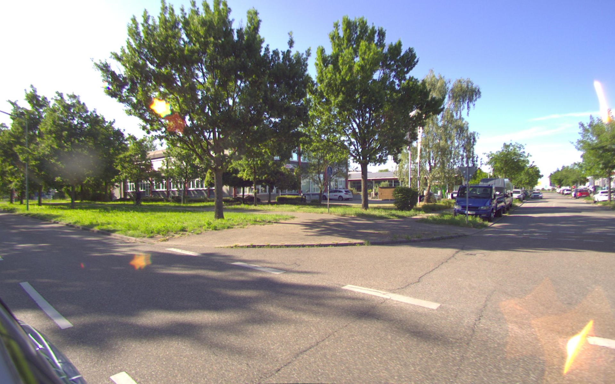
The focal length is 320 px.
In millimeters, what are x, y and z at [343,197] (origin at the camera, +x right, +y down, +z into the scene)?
(5406, 894, 42347)

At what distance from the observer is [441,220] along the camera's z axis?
1562 centimetres

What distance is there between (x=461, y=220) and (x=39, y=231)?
20143 mm

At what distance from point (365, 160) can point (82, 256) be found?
1652cm

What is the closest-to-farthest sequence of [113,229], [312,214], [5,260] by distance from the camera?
[5,260] → [113,229] → [312,214]

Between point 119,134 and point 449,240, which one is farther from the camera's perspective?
point 119,134

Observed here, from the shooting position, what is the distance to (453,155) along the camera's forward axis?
30.6 m

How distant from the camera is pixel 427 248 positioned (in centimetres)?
898

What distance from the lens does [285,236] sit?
11263 mm

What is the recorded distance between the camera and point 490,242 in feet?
33.1

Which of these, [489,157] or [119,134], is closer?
[489,157]

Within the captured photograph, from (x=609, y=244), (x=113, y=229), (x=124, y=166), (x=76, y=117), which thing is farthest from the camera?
(x=124, y=166)

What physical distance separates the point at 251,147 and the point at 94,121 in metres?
22.0

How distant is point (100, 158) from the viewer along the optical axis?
99.3 feet

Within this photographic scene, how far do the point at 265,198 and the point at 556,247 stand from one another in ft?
106

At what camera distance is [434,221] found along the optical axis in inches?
618

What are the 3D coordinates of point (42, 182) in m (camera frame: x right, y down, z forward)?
(-28.54, -0.88, 35.00)

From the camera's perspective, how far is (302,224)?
15.1m

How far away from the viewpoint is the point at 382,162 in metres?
20.6

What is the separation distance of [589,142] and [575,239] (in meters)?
34.3

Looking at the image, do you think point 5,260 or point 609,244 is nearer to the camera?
point 5,260

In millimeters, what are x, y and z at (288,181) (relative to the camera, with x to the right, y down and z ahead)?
(-1298, -864, 29595)

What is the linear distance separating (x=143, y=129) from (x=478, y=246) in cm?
1372
